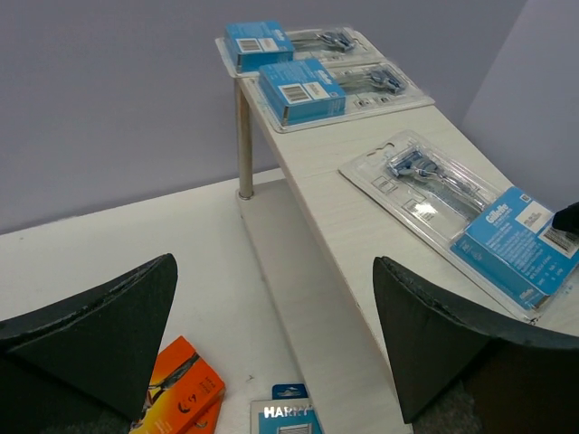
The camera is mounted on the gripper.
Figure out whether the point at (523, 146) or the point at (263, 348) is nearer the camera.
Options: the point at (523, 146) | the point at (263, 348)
the point at (263, 348)
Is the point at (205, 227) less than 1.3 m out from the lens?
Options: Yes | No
Yes
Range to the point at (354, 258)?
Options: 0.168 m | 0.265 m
0.265 m
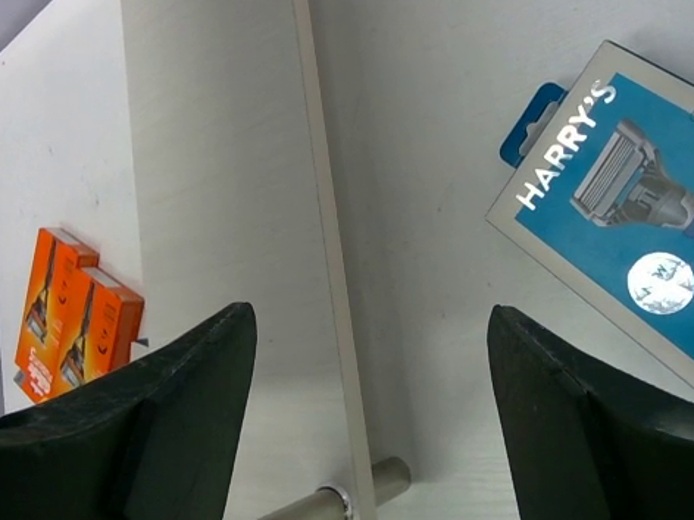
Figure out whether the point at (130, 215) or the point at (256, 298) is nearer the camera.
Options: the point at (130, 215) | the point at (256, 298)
the point at (256, 298)
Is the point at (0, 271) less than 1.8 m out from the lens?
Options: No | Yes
Yes
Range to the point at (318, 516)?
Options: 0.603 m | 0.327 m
0.327 m
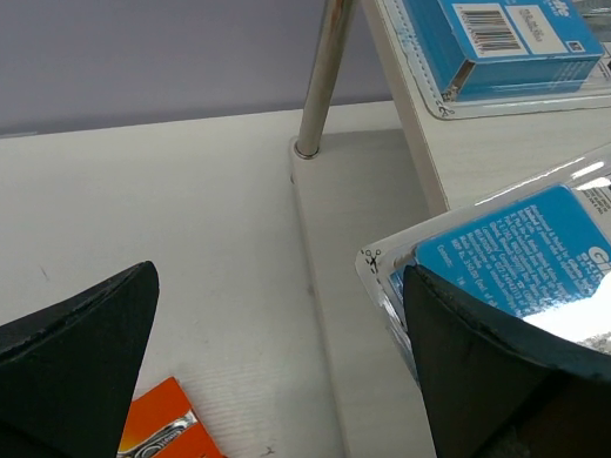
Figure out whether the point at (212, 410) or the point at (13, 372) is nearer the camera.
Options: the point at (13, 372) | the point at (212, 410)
the point at (13, 372)
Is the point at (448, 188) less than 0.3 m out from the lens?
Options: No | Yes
Yes
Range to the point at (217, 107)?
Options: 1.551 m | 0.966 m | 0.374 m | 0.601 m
0.601 m
